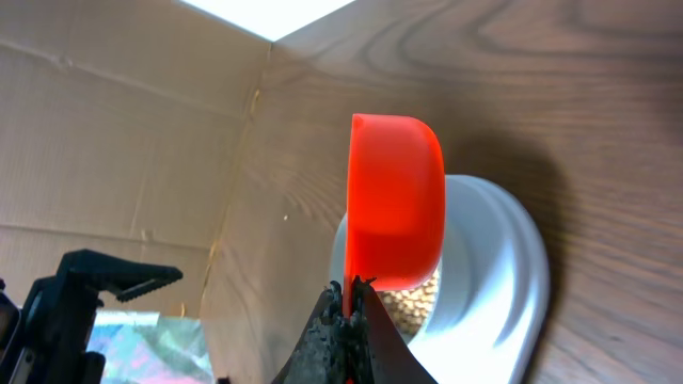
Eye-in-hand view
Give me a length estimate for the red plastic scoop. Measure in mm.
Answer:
about 63 mm
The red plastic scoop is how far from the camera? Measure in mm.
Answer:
about 115 mm
